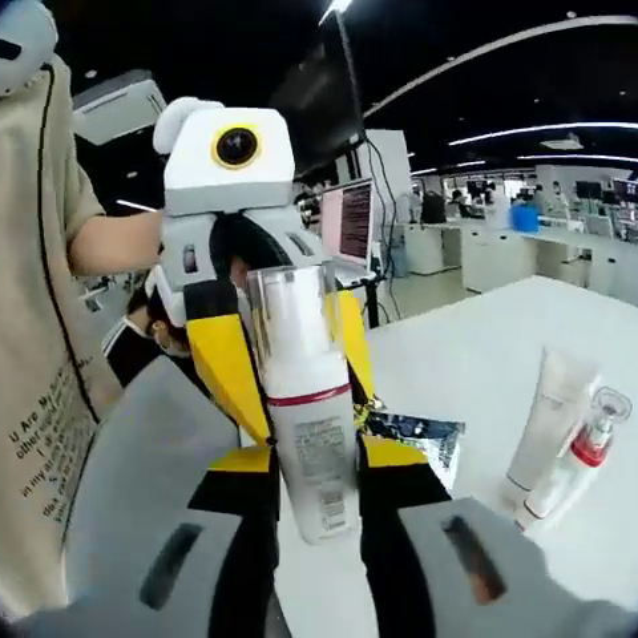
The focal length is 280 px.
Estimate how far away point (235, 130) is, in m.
0.117
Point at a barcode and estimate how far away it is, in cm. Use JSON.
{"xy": [331, 499], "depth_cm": 9.0}
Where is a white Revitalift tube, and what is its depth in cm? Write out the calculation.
Pixel: (302, 366)
Edge pixels: (269, 408), (352, 397)
Span in the image = √((352 - 269)² + (408 - 397)²) = 84 px
Physical span ≈ 2.8 cm
Depth = focal length × physical span / span in the image = 280 × 2.8 / 84 = 9.3 cm
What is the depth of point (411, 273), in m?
3.788
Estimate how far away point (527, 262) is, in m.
2.101
